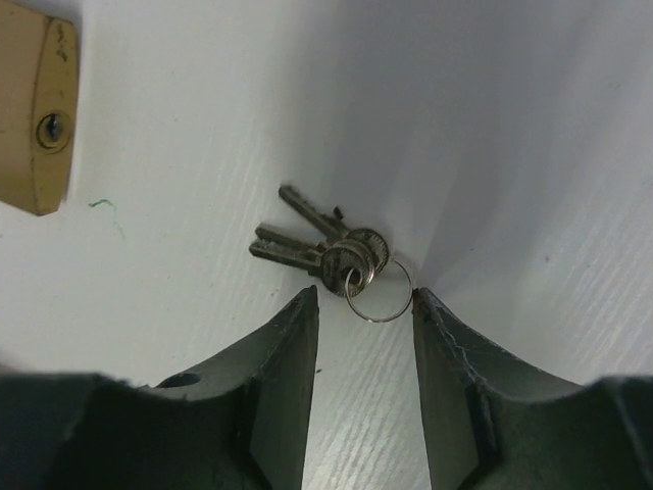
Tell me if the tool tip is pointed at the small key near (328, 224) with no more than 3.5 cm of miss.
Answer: yes
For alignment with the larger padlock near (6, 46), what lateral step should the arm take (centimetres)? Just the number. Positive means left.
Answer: 10.9
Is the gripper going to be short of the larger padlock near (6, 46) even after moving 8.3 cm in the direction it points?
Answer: no
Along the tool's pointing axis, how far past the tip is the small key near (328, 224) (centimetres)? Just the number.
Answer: 1.8
